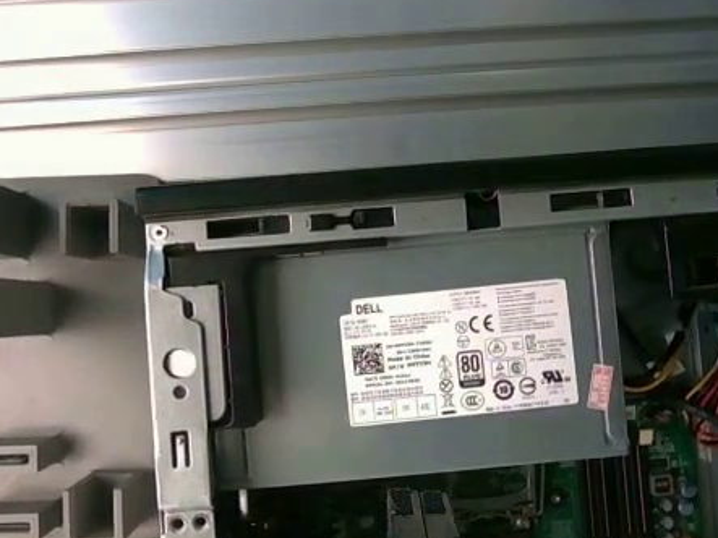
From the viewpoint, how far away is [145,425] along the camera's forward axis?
36.7 centimetres

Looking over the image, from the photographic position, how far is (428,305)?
21.5 cm

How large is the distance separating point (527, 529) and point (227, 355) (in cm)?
22.7

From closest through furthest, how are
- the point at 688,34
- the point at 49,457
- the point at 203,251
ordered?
1. the point at 203,251
2. the point at 49,457
3. the point at 688,34

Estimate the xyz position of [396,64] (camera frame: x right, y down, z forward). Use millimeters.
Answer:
(22, -122, 381)

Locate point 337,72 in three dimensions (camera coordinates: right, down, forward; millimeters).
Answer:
(-12, -117, 382)

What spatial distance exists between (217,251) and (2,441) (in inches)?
9.19

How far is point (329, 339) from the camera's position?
0.215 metres

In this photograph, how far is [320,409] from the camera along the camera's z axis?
0.702ft

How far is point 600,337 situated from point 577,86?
21.7 cm

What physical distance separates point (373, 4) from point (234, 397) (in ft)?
0.894

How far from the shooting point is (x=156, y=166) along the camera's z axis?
380 millimetres

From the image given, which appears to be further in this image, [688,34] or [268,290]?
[688,34]

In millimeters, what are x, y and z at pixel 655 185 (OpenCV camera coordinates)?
(97, -27, 207)

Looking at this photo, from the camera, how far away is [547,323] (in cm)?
21.5

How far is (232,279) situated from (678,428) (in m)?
0.274

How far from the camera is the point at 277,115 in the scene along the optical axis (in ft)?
1.249

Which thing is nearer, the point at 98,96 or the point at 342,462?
the point at 342,462

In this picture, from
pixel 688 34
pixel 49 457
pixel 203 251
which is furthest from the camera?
pixel 688 34

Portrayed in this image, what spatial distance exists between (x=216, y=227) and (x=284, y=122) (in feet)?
0.613

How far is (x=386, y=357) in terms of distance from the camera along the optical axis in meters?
0.215

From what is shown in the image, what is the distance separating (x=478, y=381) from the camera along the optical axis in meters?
0.214
